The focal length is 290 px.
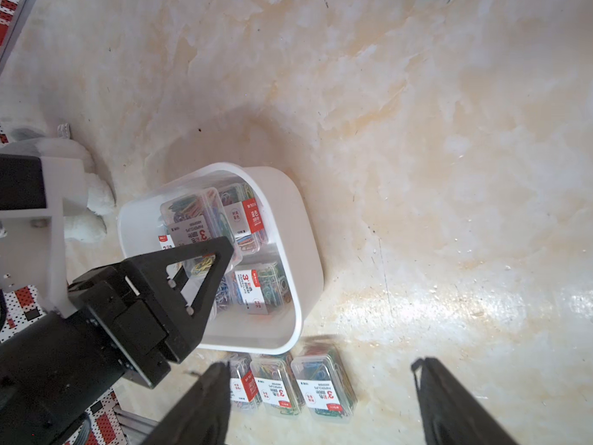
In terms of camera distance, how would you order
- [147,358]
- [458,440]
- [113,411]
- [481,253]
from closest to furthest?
1. [458,440]
2. [147,358]
3. [481,253]
4. [113,411]

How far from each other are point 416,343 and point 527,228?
12.9 cm

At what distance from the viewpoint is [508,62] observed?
0.558 feet

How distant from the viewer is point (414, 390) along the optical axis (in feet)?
0.874

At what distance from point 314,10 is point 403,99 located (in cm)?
10.1

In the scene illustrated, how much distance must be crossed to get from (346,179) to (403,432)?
24.7 cm

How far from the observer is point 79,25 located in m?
0.417

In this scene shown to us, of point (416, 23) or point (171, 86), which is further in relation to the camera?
point (171, 86)

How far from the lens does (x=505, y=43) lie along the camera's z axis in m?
0.169

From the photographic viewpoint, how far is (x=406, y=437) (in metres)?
0.285

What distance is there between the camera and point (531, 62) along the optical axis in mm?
164

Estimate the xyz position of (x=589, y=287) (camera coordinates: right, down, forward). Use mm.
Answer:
(194, 40, 173)

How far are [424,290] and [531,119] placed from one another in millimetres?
139

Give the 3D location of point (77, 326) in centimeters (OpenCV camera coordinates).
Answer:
(-12.6, 5.6, 17.9)

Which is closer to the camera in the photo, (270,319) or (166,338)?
(166,338)

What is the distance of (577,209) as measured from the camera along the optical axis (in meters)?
0.168

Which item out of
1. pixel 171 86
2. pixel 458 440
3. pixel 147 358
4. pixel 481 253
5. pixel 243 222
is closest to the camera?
pixel 458 440

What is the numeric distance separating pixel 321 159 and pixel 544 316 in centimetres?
20.6

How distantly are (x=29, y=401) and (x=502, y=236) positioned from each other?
29.4 cm

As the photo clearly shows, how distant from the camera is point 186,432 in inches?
2.78

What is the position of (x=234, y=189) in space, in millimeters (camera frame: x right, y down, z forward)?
(-62, -31, 302)

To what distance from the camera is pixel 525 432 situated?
219 millimetres

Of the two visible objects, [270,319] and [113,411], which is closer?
[270,319]
